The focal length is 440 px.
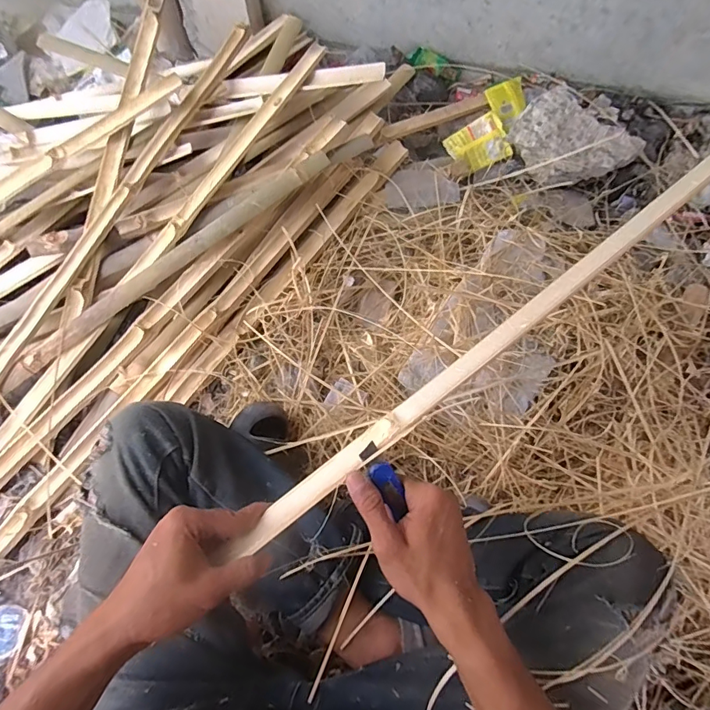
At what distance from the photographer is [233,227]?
77.2 centimetres

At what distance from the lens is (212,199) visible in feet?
2.633

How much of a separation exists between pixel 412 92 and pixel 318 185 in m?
0.357

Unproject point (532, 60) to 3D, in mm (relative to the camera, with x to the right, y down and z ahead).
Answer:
(375, -621, 933)

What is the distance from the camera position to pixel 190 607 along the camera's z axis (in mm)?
329

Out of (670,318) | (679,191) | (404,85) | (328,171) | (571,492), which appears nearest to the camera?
(679,191)

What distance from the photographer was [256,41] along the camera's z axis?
974 millimetres

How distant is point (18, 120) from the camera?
0.966 m

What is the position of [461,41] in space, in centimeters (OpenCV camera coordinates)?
(22.6, -66.5, 93.8)

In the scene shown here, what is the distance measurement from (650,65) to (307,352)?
886 mm

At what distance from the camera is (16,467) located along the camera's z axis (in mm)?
708

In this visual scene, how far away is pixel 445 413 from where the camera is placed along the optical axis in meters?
0.700

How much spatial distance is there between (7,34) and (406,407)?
145.0cm

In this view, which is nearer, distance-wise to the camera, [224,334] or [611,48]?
[224,334]

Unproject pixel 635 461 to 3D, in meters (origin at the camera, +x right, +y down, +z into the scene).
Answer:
(0.390, 0.148, 0.614)

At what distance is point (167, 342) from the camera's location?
75.9cm

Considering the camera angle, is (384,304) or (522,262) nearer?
(522,262)

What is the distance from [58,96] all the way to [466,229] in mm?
1007

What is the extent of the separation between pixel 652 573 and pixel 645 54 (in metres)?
0.950

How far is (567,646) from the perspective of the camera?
0.413 m

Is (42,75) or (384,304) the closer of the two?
(384,304)

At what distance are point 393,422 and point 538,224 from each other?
2.142 feet

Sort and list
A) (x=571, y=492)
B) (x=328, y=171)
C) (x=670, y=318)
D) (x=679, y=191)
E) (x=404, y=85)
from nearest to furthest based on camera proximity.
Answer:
(x=679, y=191) → (x=571, y=492) → (x=670, y=318) → (x=328, y=171) → (x=404, y=85)
